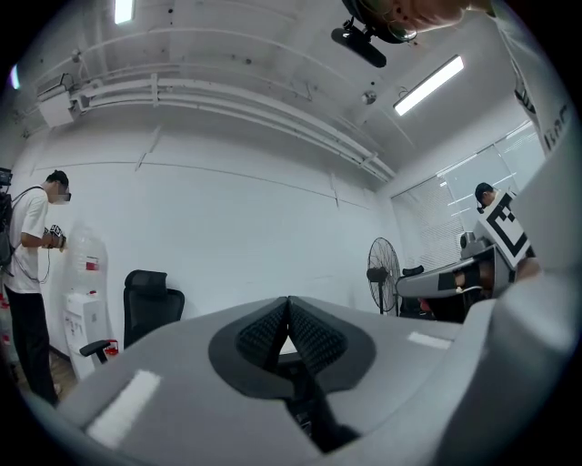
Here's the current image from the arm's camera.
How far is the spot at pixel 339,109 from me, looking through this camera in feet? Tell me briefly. Estimated at 6.6 feet.
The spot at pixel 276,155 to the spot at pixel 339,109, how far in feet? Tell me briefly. Best guess: 5.5 feet.
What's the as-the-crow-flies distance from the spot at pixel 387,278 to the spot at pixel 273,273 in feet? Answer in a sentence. It's about 4.2 feet.
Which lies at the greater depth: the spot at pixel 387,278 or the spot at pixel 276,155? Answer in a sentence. The spot at pixel 276,155 is the farther one.
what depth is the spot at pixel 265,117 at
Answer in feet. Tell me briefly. Approximately 4.2 feet.
